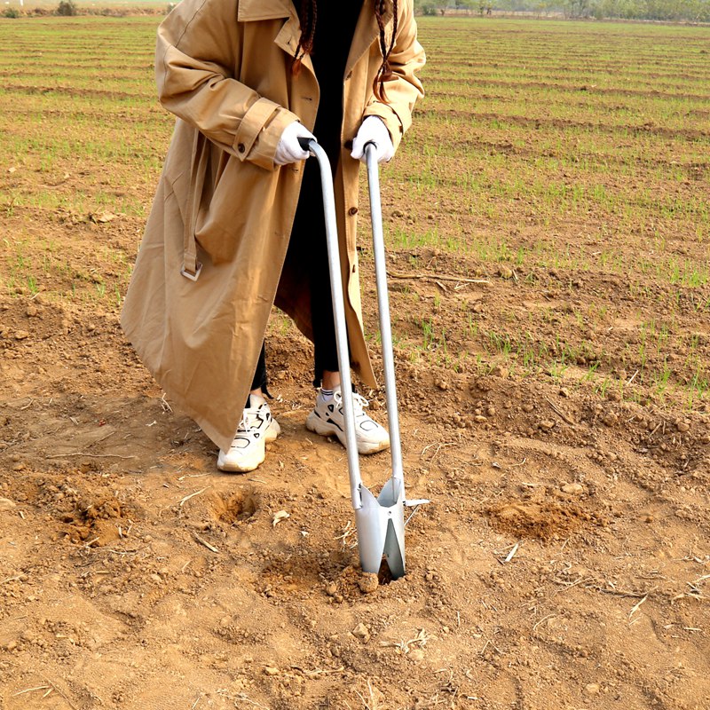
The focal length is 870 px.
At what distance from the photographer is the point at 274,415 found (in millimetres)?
3584

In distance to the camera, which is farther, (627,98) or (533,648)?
(627,98)

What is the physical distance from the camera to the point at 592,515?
2.98 metres

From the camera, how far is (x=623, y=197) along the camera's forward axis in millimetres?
6465

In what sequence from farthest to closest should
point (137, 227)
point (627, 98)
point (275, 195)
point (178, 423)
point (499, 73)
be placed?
1. point (499, 73)
2. point (627, 98)
3. point (137, 227)
4. point (178, 423)
5. point (275, 195)

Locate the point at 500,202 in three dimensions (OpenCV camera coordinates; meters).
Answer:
(1.07, -1.12, 6.40)

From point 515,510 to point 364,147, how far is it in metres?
1.33

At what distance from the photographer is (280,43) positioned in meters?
2.46

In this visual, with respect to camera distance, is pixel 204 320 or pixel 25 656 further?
pixel 204 320

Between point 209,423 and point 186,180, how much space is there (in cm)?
83

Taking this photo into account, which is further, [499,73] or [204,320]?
[499,73]

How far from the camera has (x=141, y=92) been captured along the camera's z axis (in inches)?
465

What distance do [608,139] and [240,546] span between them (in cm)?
709

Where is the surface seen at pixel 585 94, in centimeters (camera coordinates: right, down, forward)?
(321, -363, 1207)

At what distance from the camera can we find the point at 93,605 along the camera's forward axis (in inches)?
100.0

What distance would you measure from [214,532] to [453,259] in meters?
2.69

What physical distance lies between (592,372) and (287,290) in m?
1.49

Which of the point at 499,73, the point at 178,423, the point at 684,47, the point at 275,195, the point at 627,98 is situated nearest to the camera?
the point at 275,195

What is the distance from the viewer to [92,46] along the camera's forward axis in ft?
60.7

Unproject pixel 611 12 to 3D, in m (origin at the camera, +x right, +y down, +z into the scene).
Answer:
(15.65, -20.84, 52.78)

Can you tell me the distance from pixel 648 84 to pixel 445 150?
6.52 m

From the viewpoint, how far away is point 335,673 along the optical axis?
232 cm

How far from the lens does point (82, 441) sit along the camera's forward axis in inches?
134
